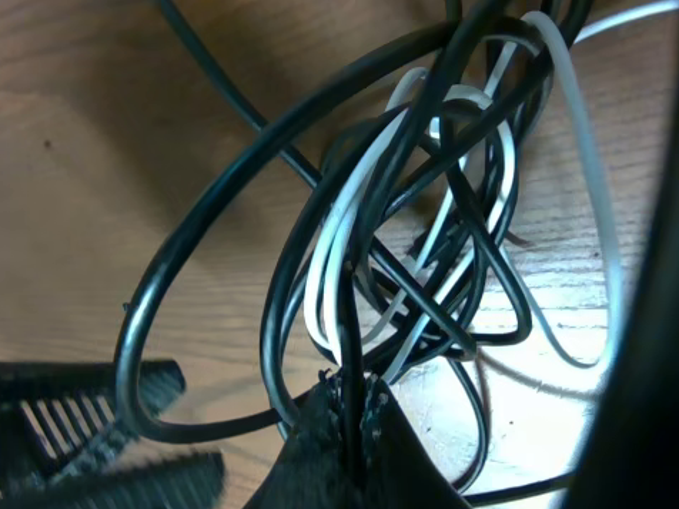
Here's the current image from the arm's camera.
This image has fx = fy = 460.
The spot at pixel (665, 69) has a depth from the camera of 14.3 cm.
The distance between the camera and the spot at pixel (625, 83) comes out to 14.9 cm.
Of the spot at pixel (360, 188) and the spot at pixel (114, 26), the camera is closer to the spot at pixel (360, 188).
